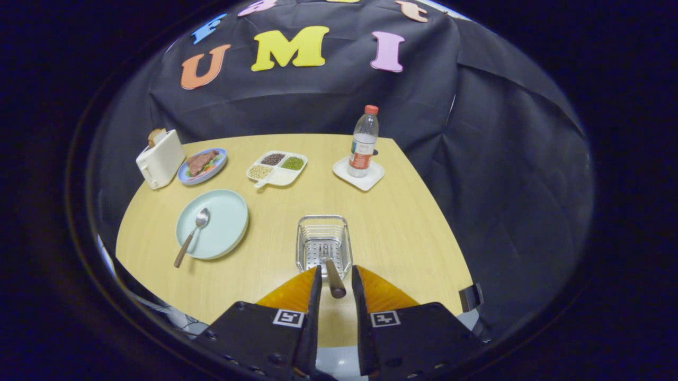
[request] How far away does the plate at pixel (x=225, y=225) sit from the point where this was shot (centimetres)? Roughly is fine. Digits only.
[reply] 32
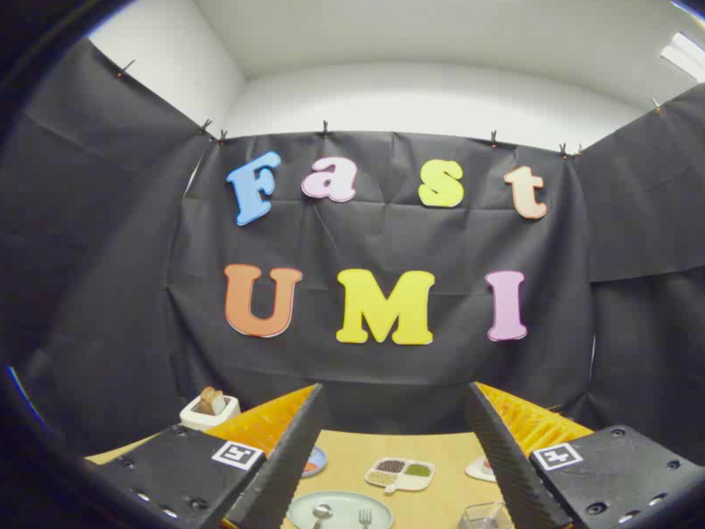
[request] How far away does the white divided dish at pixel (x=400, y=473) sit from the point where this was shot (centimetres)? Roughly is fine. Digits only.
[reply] 54
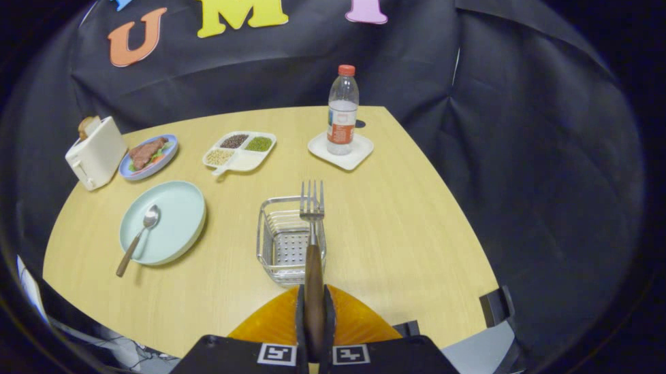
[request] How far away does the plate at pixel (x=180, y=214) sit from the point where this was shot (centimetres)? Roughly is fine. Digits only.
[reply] 35
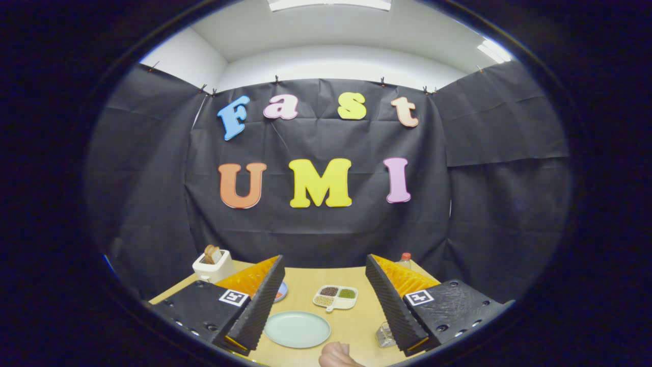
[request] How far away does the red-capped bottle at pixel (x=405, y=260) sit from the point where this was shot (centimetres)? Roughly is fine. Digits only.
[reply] 48
